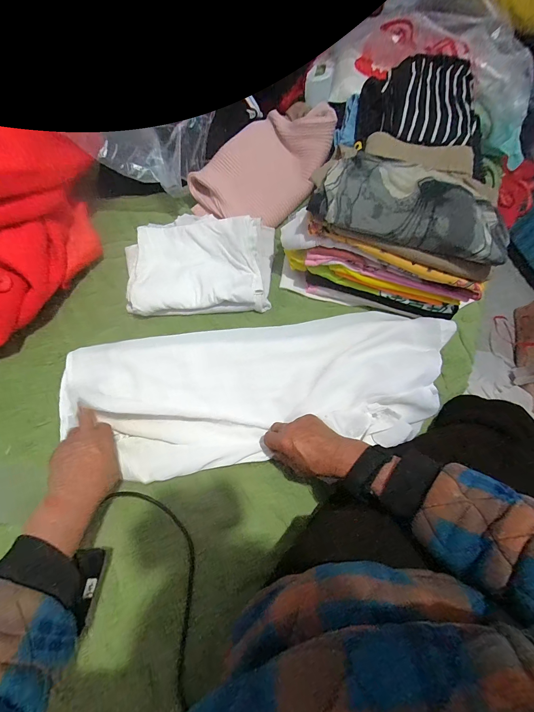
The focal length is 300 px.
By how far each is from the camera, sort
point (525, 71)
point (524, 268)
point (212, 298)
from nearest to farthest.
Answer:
point (212, 298) < point (525, 71) < point (524, 268)

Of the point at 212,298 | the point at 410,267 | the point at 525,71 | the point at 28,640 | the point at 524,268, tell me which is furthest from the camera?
the point at 524,268

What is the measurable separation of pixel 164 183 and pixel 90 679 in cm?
71.4

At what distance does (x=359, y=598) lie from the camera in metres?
0.240

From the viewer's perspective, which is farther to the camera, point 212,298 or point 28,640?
point 212,298

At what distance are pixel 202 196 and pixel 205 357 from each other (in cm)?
33.1

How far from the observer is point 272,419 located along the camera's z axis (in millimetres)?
446

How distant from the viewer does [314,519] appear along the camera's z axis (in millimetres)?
389

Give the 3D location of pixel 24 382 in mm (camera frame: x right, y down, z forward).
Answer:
(-384, 43, 470)

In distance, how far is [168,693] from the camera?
33.3 cm

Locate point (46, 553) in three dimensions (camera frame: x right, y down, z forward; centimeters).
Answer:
(-20.3, 18.1, 27.2)

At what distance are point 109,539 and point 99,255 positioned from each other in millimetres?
474

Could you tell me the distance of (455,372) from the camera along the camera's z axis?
0.520 meters

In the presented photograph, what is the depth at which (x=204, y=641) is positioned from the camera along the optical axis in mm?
356

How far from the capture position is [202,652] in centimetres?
35.1

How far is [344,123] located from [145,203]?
1.410ft

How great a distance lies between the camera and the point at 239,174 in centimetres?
58.5

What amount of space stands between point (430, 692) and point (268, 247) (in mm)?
560

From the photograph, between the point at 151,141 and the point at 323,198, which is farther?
the point at 151,141

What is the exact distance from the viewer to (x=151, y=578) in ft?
1.245

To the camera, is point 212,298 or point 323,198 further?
point 212,298

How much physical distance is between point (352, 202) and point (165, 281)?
32.2 centimetres

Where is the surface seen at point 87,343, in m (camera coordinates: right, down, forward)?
(-0.306, -0.022, 0.504)
